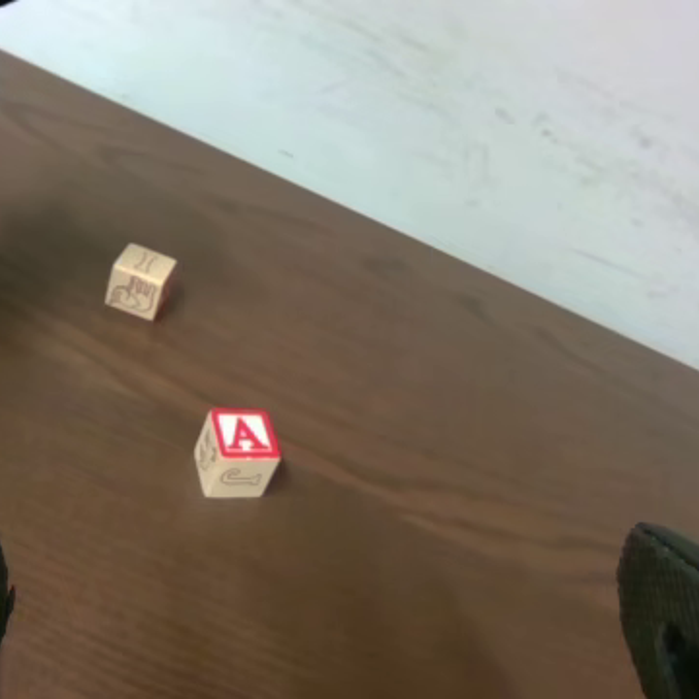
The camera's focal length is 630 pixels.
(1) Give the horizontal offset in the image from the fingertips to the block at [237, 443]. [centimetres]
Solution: 3.1 cm left or so.
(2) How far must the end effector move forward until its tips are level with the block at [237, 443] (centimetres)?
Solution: 17.2 cm or so.
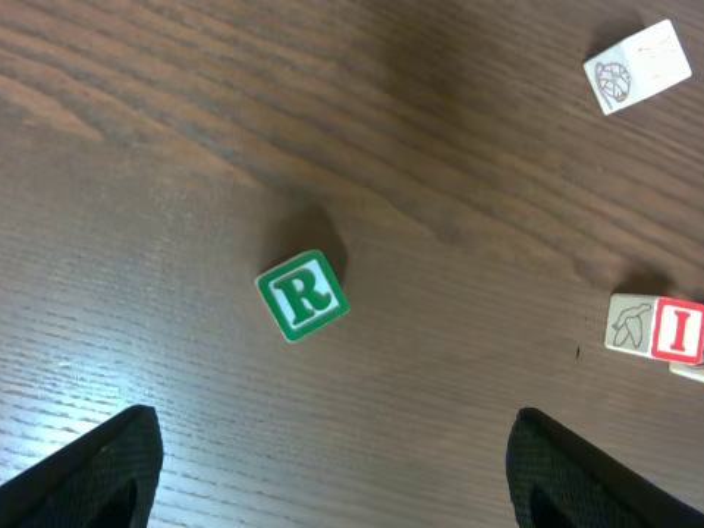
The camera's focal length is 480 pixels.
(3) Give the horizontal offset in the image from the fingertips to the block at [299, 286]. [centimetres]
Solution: 1.2 cm left or so.
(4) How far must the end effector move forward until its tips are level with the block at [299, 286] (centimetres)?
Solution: 10.0 cm or so.
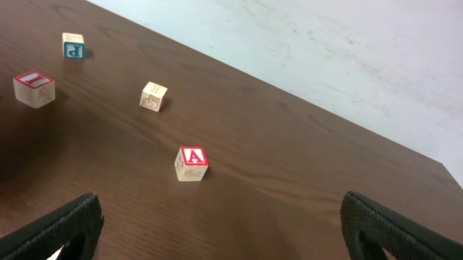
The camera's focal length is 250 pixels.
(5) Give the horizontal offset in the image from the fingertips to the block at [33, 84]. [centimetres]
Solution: 21.6 cm left or so.
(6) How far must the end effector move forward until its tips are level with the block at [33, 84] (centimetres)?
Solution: 20.5 cm or so.
